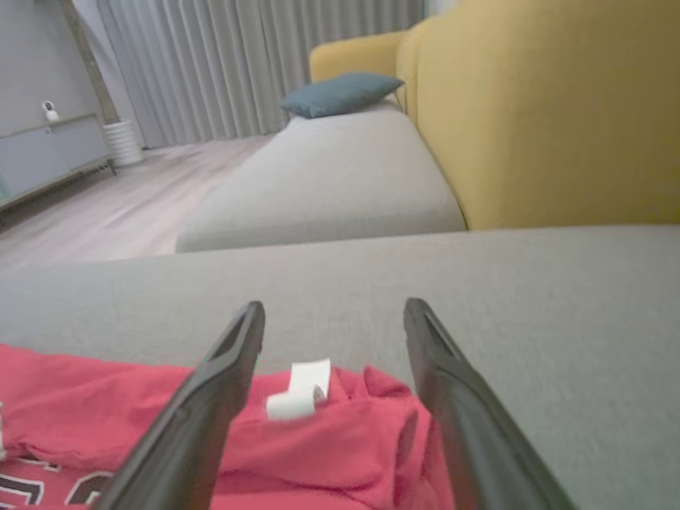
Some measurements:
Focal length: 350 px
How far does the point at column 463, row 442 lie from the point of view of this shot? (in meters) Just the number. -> 0.065
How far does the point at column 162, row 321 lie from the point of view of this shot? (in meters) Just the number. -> 0.325
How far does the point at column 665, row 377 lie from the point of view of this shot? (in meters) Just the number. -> 0.214
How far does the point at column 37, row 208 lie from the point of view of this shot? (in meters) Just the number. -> 2.312
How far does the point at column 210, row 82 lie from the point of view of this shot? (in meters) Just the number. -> 3.575
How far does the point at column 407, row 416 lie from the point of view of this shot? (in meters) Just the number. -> 0.166
